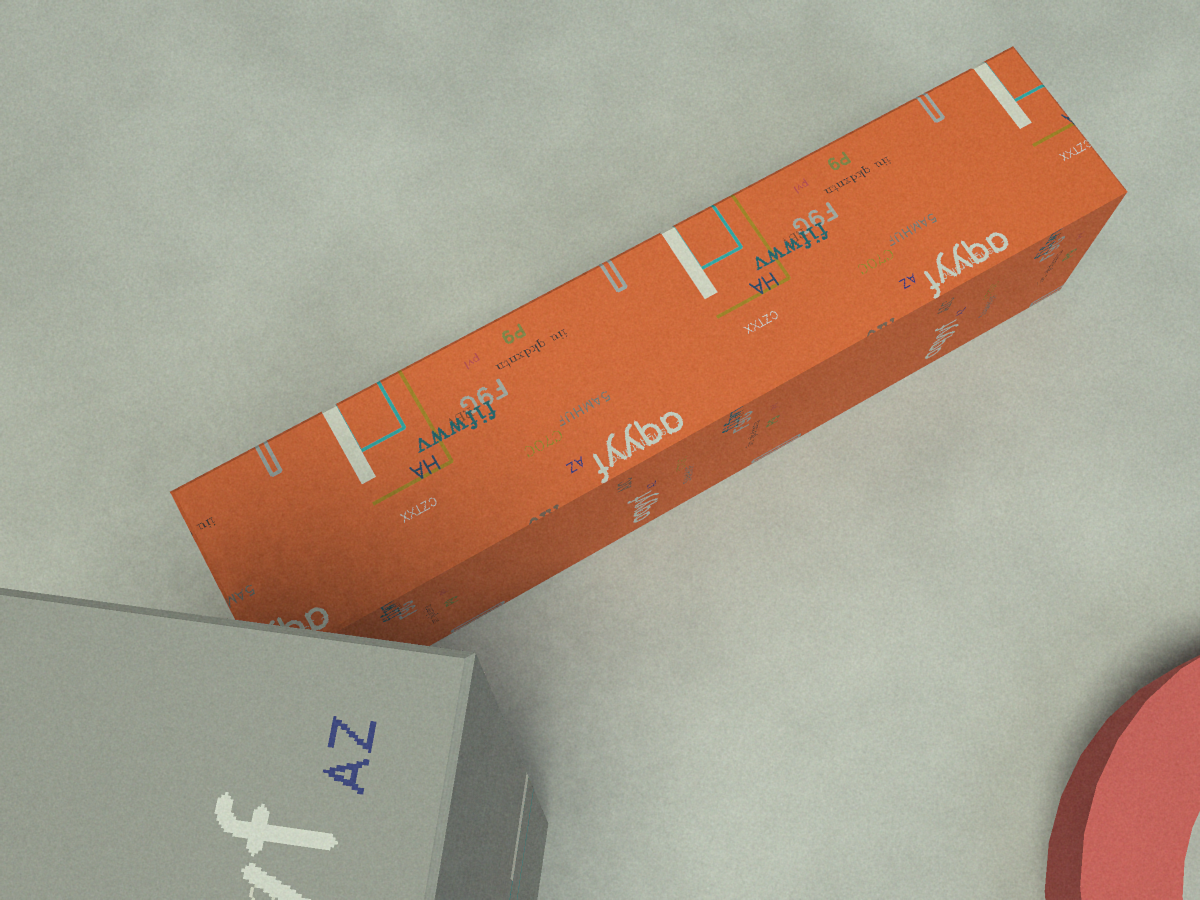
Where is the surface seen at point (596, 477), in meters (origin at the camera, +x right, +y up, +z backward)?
(-0.001, -0.005, -0.282)

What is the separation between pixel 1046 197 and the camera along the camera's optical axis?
30.1 centimetres

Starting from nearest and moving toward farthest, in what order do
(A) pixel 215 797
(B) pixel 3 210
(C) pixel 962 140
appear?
(A) pixel 215 797 < (C) pixel 962 140 < (B) pixel 3 210

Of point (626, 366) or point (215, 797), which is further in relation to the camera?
point (626, 366)

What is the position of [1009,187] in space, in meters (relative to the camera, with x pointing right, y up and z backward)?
(0.084, 0.054, -0.302)

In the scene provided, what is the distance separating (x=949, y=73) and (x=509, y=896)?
24.1 cm

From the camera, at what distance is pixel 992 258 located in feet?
0.974

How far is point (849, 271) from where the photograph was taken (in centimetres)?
29.6

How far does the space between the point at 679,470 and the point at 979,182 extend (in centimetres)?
8.5

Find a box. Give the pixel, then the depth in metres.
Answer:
[658,369], 0.289 metres

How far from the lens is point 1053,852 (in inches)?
11.92

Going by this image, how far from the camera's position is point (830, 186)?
0.991 ft

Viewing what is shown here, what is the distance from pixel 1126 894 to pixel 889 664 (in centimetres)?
6.6

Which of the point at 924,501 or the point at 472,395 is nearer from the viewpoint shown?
the point at 472,395

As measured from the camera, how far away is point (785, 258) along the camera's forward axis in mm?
297

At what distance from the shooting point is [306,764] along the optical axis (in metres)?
0.129

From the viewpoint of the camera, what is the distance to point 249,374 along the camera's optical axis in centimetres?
34.2

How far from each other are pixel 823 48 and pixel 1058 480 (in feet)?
0.405
